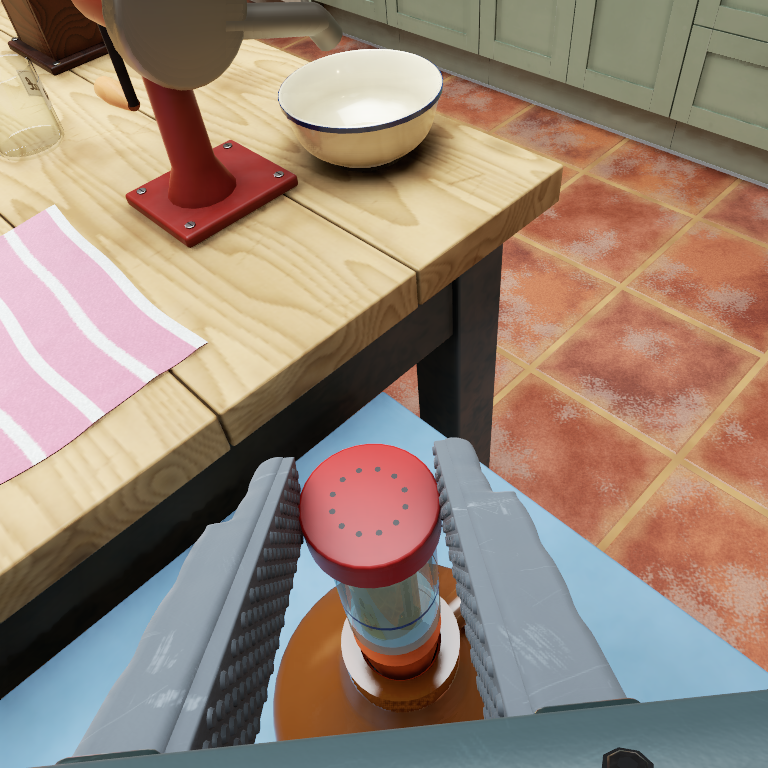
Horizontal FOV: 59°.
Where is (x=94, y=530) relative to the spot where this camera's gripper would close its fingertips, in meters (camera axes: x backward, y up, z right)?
(-0.277, -0.074, -0.203)

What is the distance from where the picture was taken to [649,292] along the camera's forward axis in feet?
6.105

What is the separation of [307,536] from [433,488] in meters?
0.039

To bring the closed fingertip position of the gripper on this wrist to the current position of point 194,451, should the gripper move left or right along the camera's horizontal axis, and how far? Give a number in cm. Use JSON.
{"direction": "left", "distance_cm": 14.0}

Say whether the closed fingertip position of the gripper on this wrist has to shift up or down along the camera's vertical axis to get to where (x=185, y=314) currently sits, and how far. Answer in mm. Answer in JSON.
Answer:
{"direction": "up", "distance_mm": 92}

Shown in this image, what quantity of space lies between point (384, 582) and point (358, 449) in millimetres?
41

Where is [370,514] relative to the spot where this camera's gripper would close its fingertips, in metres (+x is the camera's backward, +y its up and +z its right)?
(0.012, -0.007, 0.001)

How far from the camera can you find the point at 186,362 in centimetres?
55.4

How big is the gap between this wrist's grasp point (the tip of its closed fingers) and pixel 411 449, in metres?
0.409

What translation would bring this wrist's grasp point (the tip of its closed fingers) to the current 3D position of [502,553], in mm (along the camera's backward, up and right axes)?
(77, -2, 27)

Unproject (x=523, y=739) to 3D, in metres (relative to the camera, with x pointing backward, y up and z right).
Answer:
(-0.069, -0.037, 0.014)

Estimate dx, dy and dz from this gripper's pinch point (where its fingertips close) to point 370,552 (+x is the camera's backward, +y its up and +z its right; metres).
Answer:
(0.020, -0.016, 0.001)

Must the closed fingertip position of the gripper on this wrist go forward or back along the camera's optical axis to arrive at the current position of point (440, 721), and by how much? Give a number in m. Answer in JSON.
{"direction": "forward", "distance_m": 0.082}

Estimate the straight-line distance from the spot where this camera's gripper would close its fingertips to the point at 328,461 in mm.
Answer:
14

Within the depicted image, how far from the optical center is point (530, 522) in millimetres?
141

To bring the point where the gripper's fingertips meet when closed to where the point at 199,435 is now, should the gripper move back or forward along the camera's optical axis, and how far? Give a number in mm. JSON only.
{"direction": "forward", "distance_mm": 305}

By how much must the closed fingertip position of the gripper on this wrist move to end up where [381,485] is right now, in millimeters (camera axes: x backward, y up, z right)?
(6, 1, 4)

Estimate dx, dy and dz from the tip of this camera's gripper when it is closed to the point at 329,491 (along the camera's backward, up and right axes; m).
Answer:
(0.006, -0.001, -0.011)

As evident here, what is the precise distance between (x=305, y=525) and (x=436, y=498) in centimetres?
3.9

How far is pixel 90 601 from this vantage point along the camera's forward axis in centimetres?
59.3
